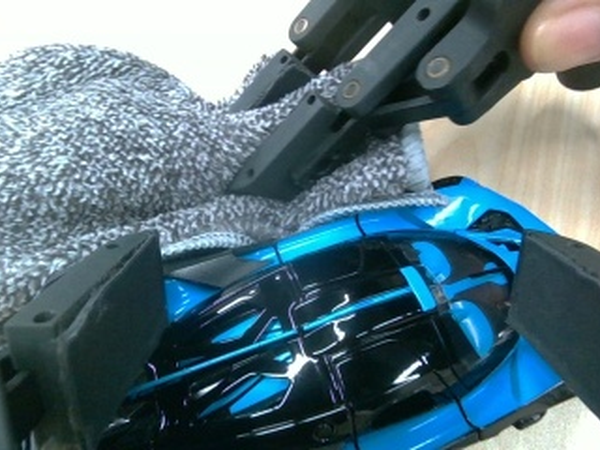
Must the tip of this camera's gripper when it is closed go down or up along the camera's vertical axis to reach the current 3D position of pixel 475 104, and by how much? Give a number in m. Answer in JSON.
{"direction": "up", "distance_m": 0.037}

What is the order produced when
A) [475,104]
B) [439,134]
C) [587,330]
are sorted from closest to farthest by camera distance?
1. [587,330]
2. [475,104]
3. [439,134]

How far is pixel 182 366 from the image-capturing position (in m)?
0.085

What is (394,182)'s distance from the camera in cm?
11.4

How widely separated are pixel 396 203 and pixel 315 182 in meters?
0.024

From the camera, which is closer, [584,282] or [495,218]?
[584,282]

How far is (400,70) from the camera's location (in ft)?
0.327

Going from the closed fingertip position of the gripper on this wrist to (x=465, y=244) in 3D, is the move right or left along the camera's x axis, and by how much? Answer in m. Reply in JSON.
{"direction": "right", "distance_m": 0.037}

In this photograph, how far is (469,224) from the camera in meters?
0.119

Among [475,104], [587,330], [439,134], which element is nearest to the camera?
[587,330]

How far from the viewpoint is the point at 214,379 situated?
8.5cm

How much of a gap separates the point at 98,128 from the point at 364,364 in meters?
0.091

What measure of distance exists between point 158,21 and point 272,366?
19.8cm

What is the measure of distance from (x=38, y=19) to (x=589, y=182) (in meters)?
0.271

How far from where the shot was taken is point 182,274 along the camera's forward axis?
10.1cm

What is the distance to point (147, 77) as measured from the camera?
12.9 cm

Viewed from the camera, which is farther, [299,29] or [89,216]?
[299,29]

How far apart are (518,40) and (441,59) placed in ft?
0.056

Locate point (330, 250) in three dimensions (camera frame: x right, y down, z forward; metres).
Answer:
(0.008, 0.006, 0.104)

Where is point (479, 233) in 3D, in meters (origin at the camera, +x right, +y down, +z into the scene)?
(0.052, 0.002, 0.117)

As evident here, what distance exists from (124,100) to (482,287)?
0.112 m

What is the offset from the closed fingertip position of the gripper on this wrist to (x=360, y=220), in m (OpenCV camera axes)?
(0.008, -0.009, 0.004)

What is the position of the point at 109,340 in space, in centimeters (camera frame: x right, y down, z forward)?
(-3.0, 1.8, 6.4)

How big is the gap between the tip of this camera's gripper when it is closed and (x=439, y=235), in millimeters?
31

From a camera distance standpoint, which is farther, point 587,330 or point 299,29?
point 299,29

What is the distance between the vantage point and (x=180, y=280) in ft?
0.330

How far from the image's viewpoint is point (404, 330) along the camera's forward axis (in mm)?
88
